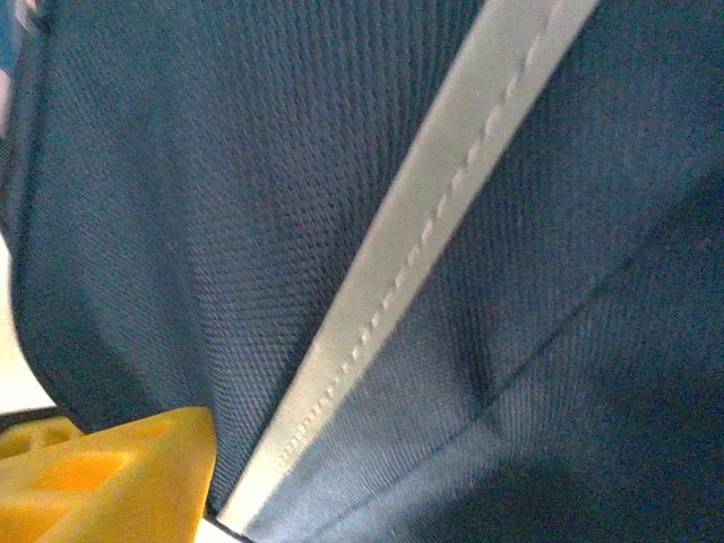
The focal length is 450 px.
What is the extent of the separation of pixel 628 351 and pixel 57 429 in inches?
6.93

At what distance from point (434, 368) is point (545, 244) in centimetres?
3.0

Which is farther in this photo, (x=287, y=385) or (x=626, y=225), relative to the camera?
(x=287, y=385)

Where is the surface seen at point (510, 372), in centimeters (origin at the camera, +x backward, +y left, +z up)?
(-7.9, -2.7, -1.8)

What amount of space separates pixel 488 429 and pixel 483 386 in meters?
0.011

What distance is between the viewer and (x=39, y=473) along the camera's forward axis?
2.57 inches

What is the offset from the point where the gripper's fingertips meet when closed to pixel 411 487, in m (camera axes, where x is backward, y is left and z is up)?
(-0.008, -0.011, -0.016)

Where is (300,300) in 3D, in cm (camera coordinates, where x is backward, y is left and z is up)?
(-8.5, 1.1, -0.5)

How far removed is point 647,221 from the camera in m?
0.065

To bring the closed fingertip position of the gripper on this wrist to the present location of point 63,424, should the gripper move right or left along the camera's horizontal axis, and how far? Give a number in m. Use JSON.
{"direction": "left", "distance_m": 0.106}

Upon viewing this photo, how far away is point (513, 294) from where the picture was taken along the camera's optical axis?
74 mm

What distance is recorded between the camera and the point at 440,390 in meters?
0.086

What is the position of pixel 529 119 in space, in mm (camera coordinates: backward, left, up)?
(-62, -24, 21)

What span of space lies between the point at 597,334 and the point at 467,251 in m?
0.025

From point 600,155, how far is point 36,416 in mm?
192

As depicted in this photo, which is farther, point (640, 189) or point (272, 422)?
point (272, 422)

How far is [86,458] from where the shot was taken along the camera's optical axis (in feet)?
0.235

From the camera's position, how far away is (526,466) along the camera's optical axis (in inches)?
3.40

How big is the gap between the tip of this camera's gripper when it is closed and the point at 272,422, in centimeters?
2.2

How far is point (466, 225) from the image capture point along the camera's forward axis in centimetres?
7.1

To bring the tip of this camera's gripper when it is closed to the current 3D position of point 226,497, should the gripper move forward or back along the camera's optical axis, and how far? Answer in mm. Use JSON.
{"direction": "forward", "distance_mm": 28}

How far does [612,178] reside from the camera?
64 millimetres

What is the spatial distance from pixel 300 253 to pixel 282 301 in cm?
1.1

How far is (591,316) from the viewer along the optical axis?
0.072m
